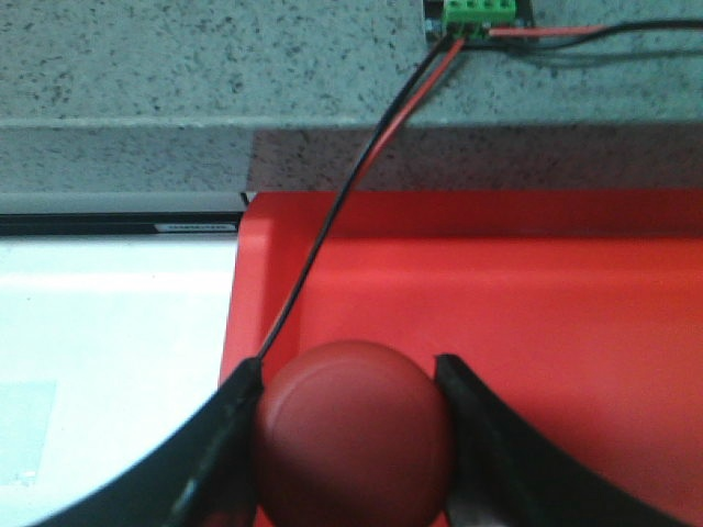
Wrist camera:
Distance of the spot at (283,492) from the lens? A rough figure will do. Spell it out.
nine centimetres
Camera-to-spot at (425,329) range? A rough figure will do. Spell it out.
twenty-three centimetres
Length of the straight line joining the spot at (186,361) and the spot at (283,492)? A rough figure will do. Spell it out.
sixteen centimetres
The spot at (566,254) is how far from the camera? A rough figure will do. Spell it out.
twenty-four centimetres
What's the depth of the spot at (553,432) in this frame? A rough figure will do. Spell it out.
twenty-one centimetres
